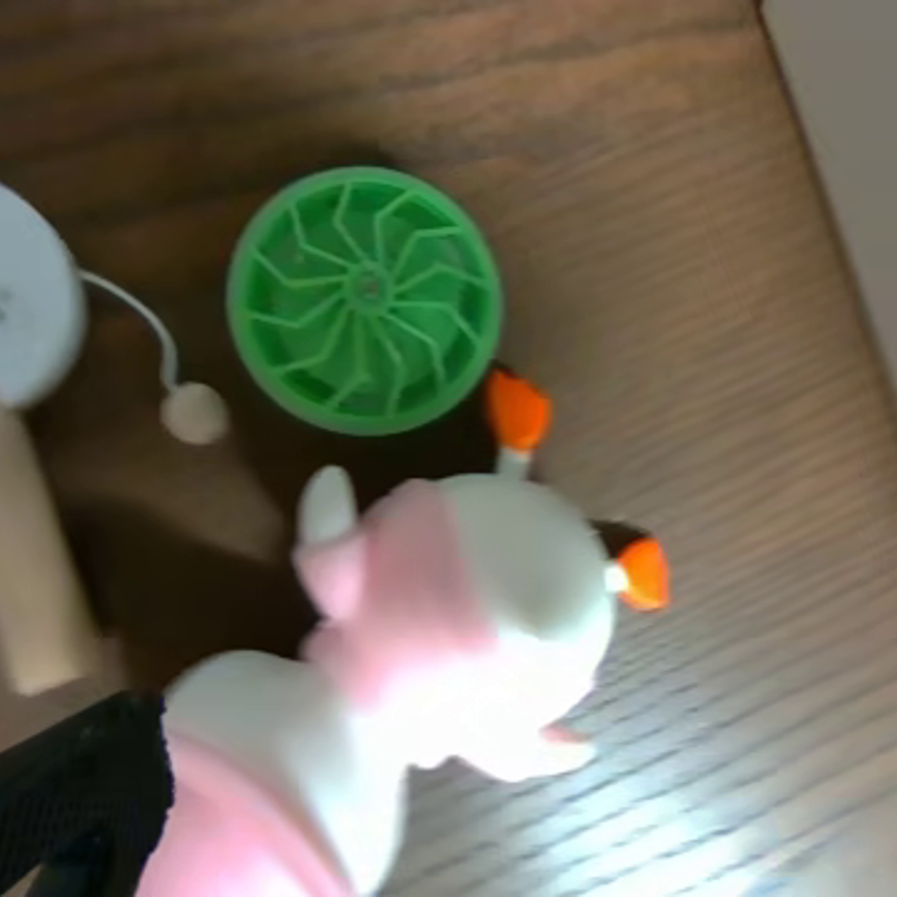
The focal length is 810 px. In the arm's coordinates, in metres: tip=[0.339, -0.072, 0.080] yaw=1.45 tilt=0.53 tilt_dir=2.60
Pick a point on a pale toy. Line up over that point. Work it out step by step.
Pale toy: pixel (464, 584)
Spot straight below the gripper: (477, 652)
Error right in the picture ≈ -0.002 m
Error up in the picture ≈ 0.012 m
Picture right, in the arm's axes = (cos(yaw), sin(yaw)) = (cos(1.45), sin(1.45)) = (0.121, 0.993)
Picture up, in the arm's axes = (-sin(yaw), cos(yaw)) = (-0.993, 0.121)
Move = error right · picture right + error up · picture up = -0.002 · (0.121, 0.993) + 0.012 · (-0.993, 0.121) = (-0.012, -0.001) m
New position = tip + move = (0.339, -0.072) + (-0.012, -0.001) = (0.327, -0.073) m
Distance to move = √((-0.012)² + (-0.001)²) = 0.012 m
Lined up before the move (within 0.02 m)? 0.012 < 0.02, so yes
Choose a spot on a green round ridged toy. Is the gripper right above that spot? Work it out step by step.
Green round ridged toy: pixel (365, 275)
Spot straight below the gripper: (477, 652)
Error right in the picture ≈ -0.019 m
Error up in the picture ≈ 0.068 m
Picture right, in the arm's axes = (cos(yaw), sin(yaw)) = (cos(1.45), sin(1.45)) = (0.121, 0.993)
Picture up, in the arm's axes = (-sin(yaw), cos(yaw)) = (-0.993, 0.121)
Move = error right · picture right + error up · picture up = -0.019 · (0.121, 0.993) + 0.068 · (-0.993, 0.121) = (-0.070, -0.011) m
New position = tip + move = (0.339, -0.072) + (-0.070, -0.011) = (0.269, -0.083) m
Distance to move = √((-0.070)² + (-0.011)²) = 0.071 m
Lined up (within 0.02 m)? 0.071 ≥ 0.02, so no
